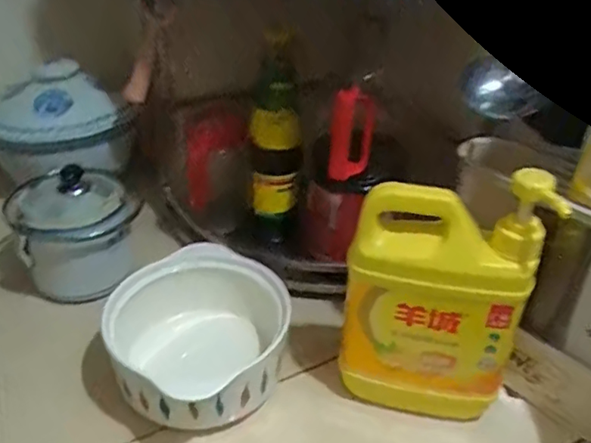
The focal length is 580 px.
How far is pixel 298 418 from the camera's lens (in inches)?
21.56

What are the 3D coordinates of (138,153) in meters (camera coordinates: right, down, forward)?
(-0.216, -0.093, 0.797)

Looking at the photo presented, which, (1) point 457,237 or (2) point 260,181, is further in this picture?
(2) point 260,181

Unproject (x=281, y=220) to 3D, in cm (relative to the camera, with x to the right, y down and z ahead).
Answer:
(-1.7, -0.1, 72.9)

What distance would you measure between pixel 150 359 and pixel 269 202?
0.236 meters

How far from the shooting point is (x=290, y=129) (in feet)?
2.235

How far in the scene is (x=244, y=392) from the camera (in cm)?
50.4

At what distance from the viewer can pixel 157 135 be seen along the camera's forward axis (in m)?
0.778

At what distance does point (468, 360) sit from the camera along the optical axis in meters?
0.493

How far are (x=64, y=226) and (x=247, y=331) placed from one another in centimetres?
22.1

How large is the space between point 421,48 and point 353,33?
3.03 inches

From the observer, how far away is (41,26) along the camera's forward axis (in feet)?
2.258

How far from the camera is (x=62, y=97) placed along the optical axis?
72.6 cm

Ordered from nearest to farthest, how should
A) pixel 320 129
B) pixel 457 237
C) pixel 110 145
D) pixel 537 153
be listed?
pixel 457 237 < pixel 537 153 < pixel 320 129 < pixel 110 145

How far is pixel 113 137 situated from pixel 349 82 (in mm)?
349

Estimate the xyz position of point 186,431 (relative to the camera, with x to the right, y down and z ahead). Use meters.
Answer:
(-0.100, 0.193, 0.534)

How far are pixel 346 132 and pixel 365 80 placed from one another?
0.180 ft

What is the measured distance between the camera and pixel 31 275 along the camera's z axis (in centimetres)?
65.3

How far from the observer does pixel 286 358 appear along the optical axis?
2.070ft

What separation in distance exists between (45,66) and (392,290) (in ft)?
1.670

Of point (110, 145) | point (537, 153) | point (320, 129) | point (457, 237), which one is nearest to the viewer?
point (457, 237)

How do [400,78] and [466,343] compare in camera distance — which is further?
[400,78]

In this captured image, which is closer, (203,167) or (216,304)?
(216,304)
